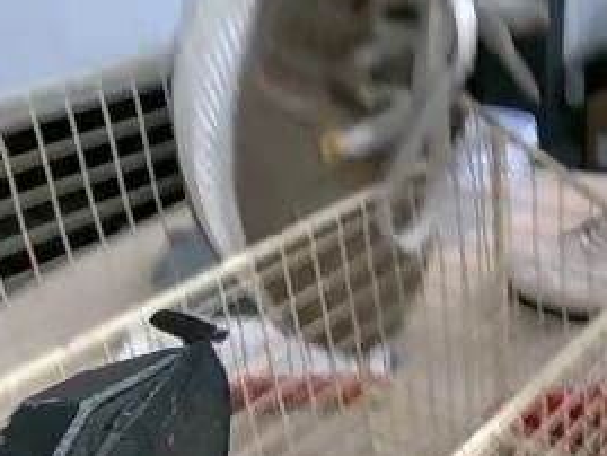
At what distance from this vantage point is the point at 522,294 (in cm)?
57.1

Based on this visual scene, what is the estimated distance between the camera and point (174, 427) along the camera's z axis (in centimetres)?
8.2

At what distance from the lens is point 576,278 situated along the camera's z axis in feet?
1.801

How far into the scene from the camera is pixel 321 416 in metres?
0.481
